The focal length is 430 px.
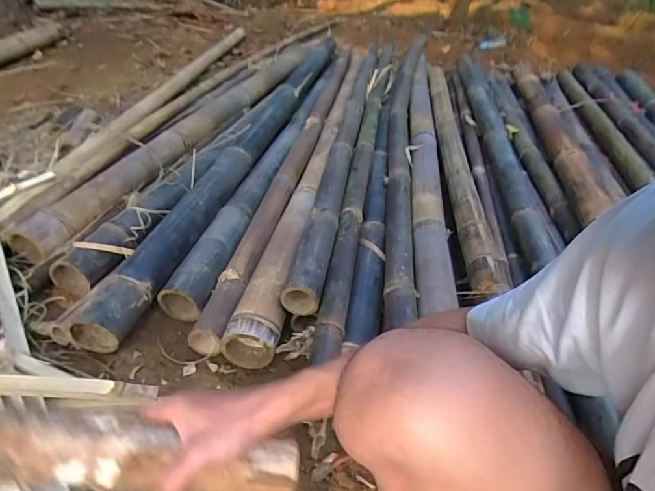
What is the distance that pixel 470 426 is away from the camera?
0.792ft

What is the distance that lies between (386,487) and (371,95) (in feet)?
5.735

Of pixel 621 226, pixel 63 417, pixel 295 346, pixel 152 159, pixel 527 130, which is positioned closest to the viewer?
pixel 621 226

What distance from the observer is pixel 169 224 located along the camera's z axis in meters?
0.947

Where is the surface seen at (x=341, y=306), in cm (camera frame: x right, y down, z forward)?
(2.7, 11.9, 82.4)

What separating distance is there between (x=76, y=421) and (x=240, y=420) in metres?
0.147

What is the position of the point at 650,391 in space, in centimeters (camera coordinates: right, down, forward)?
(18.9, 8.5, 24.9)

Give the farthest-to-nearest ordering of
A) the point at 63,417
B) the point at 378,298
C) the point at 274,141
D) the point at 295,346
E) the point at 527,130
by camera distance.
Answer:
the point at 527,130
the point at 274,141
the point at 378,298
the point at 295,346
the point at 63,417

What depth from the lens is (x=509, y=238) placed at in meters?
1.176

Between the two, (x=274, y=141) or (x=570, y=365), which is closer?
(x=570, y=365)

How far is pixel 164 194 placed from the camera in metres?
1.132

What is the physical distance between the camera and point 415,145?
4.633ft

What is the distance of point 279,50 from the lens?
2639 mm

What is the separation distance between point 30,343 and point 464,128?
1.521m

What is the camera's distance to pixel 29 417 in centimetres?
37.1

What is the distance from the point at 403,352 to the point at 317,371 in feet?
0.528

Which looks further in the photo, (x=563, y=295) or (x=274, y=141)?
(x=274, y=141)

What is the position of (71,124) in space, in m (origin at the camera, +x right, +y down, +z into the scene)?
(-0.891, -0.422, 1.487)

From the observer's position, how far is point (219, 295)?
0.864 metres

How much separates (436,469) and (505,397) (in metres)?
0.060

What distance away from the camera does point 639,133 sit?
60.88 inches

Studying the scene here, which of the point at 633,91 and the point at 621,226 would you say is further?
the point at 633,91

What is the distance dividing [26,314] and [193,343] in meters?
0.320
